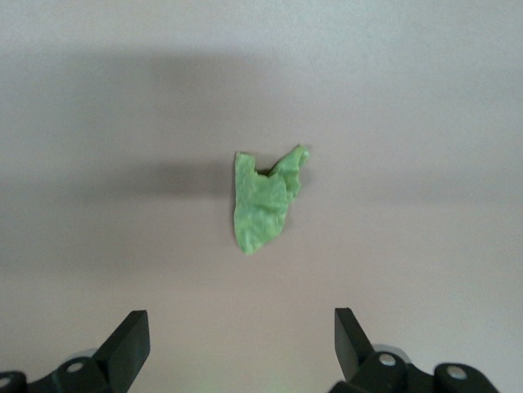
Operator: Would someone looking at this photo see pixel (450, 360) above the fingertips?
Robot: No.
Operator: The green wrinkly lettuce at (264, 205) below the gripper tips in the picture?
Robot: No.
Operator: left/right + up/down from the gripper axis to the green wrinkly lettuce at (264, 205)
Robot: Move the gripper 1.3 cm to the right and 3.1 cm up.
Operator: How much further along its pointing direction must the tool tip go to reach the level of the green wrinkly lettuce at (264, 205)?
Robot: Around 18.0 cm forward.
